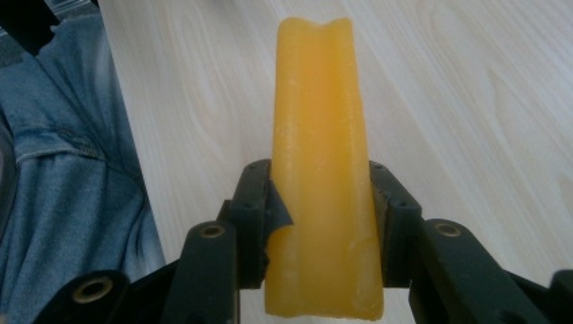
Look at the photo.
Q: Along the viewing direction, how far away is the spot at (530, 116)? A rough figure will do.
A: 0.20 m
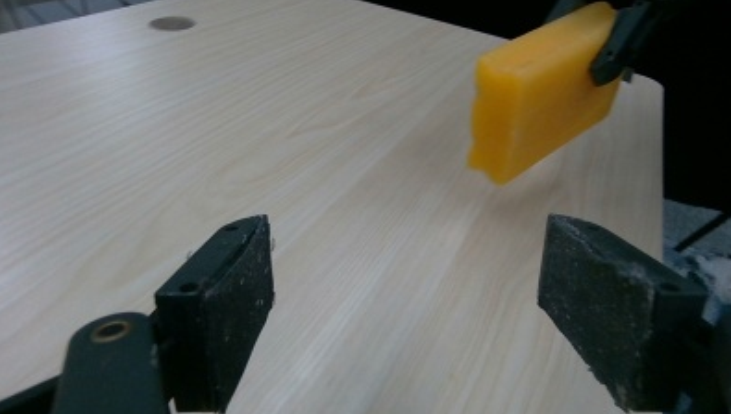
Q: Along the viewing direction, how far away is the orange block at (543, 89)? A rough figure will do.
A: 0.19 m
